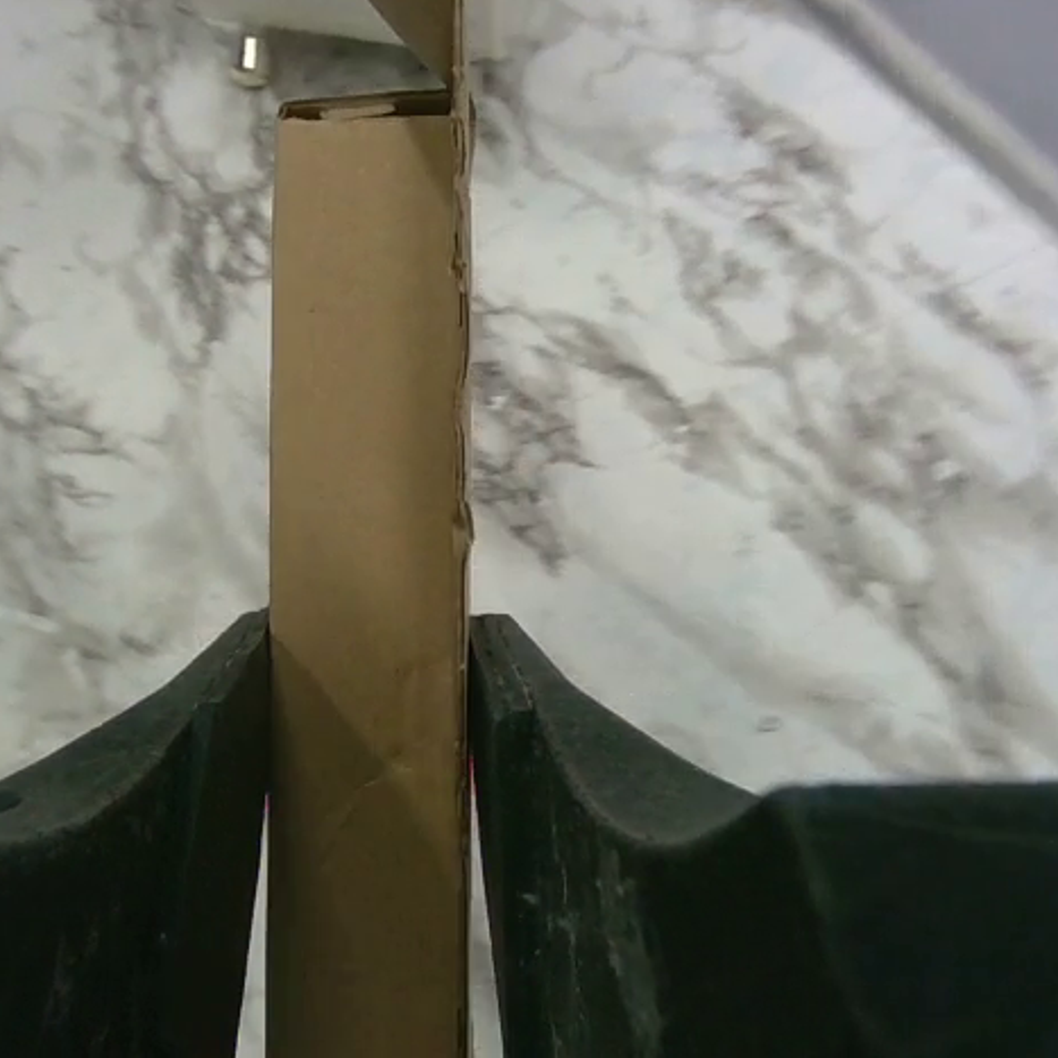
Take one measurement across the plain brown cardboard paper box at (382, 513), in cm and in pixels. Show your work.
Real size ≈ 2.5 cm
Edge pixels: (270, 513), (467, 514)
Apparent size = sqrt((467 - 270)^2 + (514 - 513)^2) = 197 px
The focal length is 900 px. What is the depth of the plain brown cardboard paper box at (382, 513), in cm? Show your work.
Depth = focal length * real size / apparent size = 900 * 2.5 / 197 = 11.4 cm
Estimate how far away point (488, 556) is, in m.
0.390
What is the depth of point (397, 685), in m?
0.109
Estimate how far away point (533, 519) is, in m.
0.397
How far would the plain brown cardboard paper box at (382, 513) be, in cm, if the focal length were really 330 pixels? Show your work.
Depth = focal length * real size / apparent size = 330 * 2.5 / 197 = 4.2 cm
